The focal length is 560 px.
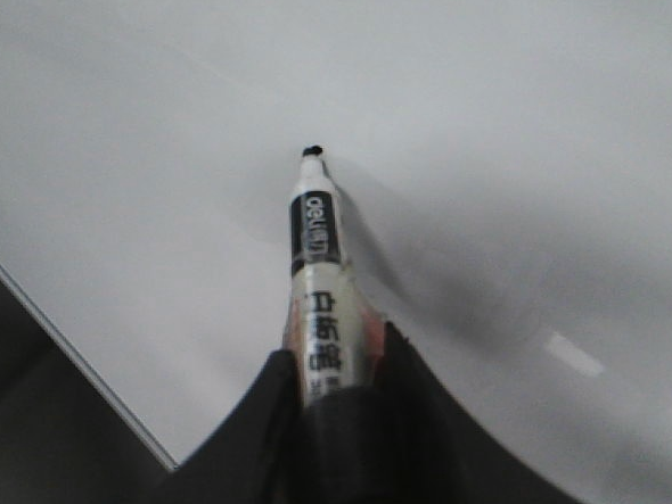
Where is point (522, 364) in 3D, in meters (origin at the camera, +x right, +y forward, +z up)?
(0.061, 0.186, -0.037)

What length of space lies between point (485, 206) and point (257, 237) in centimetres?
8.9

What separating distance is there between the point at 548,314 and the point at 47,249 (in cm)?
28.0

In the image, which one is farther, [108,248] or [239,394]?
[108,248]

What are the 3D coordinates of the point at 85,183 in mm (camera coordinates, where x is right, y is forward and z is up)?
(-128, 287, 35)

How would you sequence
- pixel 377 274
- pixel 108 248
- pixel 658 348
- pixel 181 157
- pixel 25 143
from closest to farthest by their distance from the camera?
pixel 658 348 → pixel 377 274 → pixel 181 157 → pixel 108 248 → pixel 25 143

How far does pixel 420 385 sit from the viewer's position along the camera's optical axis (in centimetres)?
9.6

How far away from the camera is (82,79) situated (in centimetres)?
27.0

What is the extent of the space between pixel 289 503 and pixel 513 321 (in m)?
0.135

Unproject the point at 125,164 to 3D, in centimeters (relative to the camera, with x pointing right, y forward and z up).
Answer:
(-9.8, 26.1, 4.1)

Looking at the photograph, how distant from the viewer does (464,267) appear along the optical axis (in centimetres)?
18.6

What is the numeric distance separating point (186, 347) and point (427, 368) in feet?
0.629

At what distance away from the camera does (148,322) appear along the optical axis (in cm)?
28.7

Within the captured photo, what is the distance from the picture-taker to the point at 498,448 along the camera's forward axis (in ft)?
0.259

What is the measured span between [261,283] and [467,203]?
0.292ft

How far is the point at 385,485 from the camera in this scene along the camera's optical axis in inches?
2.71

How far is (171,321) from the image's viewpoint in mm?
275

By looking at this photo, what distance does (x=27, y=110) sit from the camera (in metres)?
0.304

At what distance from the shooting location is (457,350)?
0.633 feet

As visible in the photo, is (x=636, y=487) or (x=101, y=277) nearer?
(x=636, y=487)

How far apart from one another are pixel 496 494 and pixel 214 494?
0.033 m

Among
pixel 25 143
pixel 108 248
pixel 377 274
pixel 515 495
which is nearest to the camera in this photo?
pixel 515 495

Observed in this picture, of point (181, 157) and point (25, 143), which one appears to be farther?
point (25, 143)
